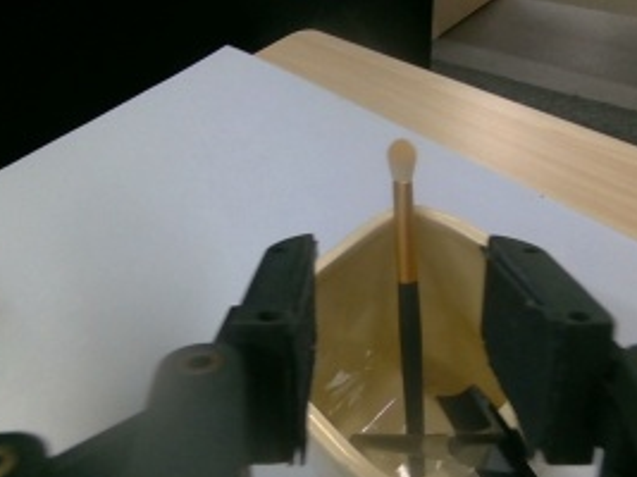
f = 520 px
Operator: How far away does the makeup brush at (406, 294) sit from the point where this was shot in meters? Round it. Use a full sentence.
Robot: Judging by eye, the makeup brush at (406, 294) is 0.18 m from the camera.
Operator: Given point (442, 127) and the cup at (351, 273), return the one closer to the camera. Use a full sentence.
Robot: Of point (442, 127) and the cup at (351, 273), the one in front from the camera's view is the cup at (351, 273).
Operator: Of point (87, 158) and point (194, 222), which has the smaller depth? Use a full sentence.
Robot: Of point (87, 158) and point (194, 222), the lower depth value goes to point (194, 222).
